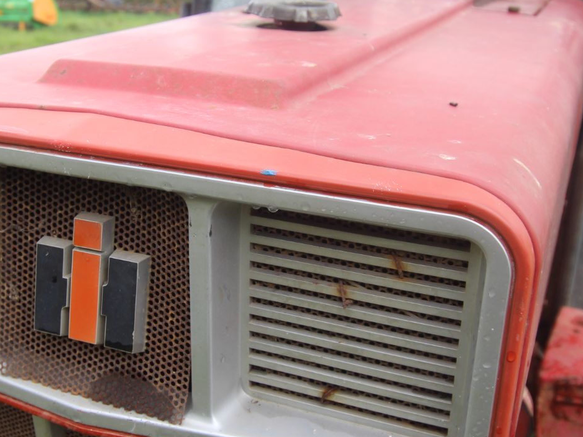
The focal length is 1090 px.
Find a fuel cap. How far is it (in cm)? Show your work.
Position in the image: (293, 9)
Opposite edges: (245, 8), (338, 12)
Size in pixels = sqrt((338 - 245)^2 + (12 - 8)^2) = 93 px
True size ≈ 10.1 cm
Depth = focal length * true size / size in pixels = 1090 * 10.1 / 93 = 118.4 cm
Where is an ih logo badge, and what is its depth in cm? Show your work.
Position in the image: (92, 286)
Opposite edges: (64, 238), (127, 351)
Size in pixels = sqrt((127 - 64)^2 + (351 - 238)^2) = 129 px
True size ≈ 10.3 cm
Depth = focal length * true size / size in pixels = 1090 * 10.3 / 129 = 87.0 cm
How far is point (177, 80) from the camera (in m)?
0.941
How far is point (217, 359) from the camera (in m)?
0.866
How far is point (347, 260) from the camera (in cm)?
82.3
